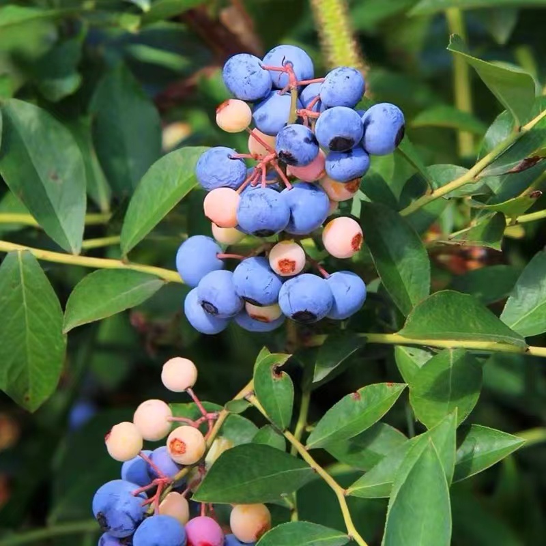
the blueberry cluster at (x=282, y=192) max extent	3 inches.
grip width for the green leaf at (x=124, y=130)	1 inch.
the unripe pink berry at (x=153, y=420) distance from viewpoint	16 inches.
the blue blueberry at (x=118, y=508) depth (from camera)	15 inches.
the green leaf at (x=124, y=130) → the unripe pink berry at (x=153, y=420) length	5 inches.
